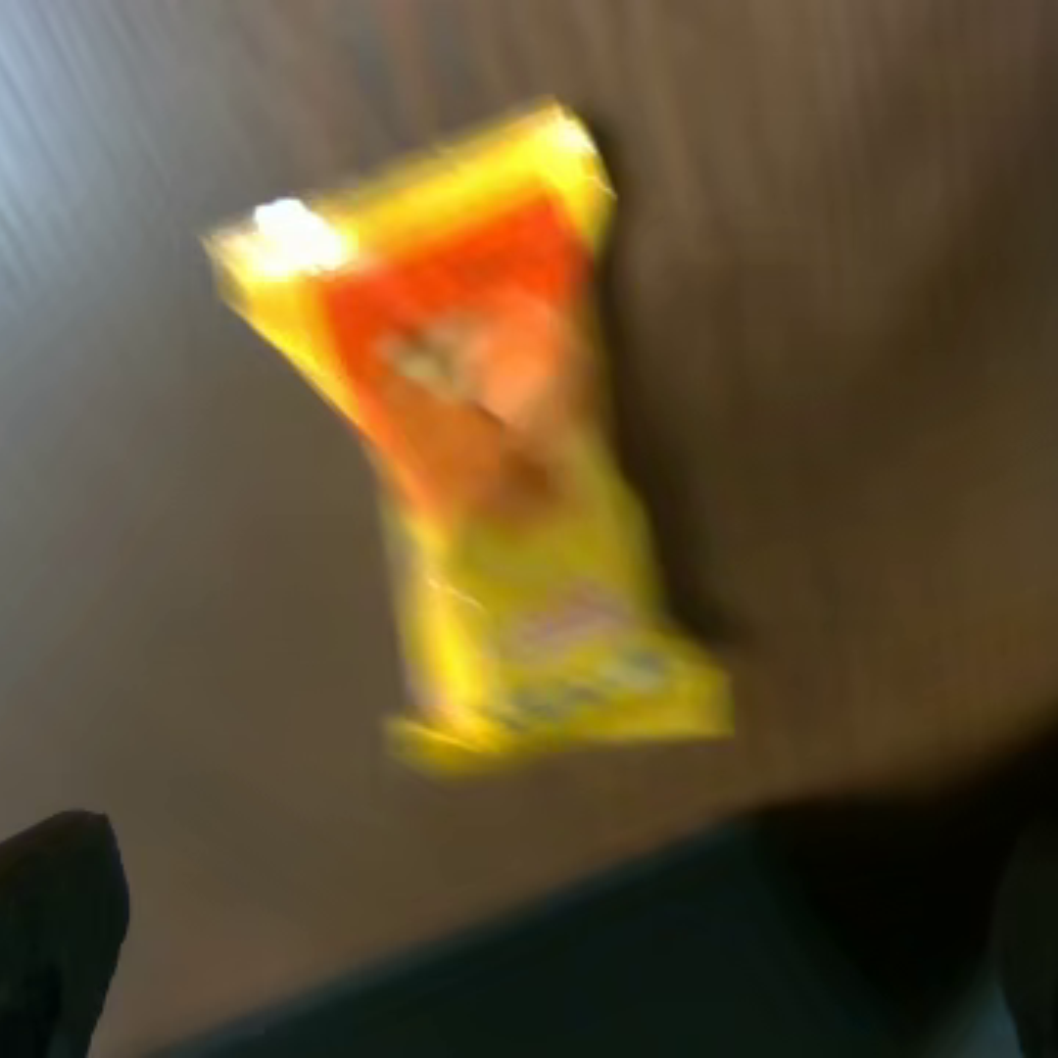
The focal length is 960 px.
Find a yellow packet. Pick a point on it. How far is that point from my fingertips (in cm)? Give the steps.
Where the fingertips would meet: pixel (542, 867), depth ≈ 9.5 cm
Yellow packet: pixel (407, 280), depth ≈ 16.1 cm
Ahead = object depth - fingertip depth = 16.1 - 9.5 = 6.6 cm
Right of the fingertips ≈ -2.3 cm
Down from the fingertips ≈ -7.6 cm
Total distance = sqrt(ahead^2 + right^2 + down^2) = sqrt(6.6^2 + (-2.3)^2 + (-7.6)^2) = 10.3 cm
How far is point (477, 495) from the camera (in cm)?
16.6
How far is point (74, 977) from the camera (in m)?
0.087
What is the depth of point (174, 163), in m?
0.167
